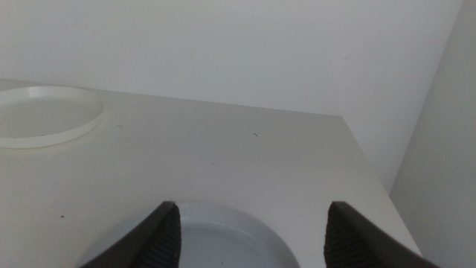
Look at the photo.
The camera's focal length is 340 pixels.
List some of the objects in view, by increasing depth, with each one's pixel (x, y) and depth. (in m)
1. white round tray: [213, 236], 0.332 m
2. white round tray: [35, 116], 0.516 m

